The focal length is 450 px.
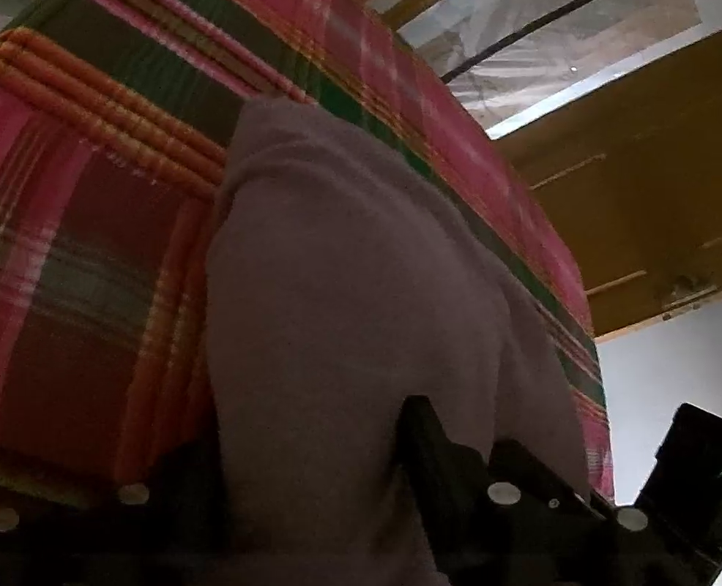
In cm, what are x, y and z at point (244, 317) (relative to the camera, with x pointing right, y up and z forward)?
(-3.0, -0.6, 11.3)

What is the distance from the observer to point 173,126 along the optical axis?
156mm

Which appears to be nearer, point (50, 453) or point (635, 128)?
point (50, 453)

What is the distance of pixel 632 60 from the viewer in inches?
56.87

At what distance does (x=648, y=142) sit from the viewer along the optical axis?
128.1cm

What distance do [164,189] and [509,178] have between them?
461mm

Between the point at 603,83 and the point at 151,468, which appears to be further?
the point at 603,83

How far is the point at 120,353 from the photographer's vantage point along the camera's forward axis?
11.7cm

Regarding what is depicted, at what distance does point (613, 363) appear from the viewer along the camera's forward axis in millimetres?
1318

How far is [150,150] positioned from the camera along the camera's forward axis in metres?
0.145

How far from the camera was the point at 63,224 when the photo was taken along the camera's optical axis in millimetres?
113

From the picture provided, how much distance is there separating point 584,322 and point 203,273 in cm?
63.6

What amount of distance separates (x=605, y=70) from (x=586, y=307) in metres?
1.421

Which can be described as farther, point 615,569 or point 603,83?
point 603,83

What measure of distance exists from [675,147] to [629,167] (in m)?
0.193

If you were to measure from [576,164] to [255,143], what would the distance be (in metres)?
1.630

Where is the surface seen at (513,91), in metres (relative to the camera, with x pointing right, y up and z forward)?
(0.652, 0.833, 1.671)

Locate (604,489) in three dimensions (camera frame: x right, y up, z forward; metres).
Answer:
(0.332, -0.261, 0.499)

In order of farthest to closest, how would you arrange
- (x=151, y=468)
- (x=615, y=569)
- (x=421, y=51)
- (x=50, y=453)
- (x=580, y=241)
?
(x=421, y=51)
(x=580, y=241)
(x=151, y=468)
(x=50, y=453)
(x=615, y=569)

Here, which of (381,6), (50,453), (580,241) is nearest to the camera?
(50,453)

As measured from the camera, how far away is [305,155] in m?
0.149

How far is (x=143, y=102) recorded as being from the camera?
0.147 meters

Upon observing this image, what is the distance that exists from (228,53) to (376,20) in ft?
0.821
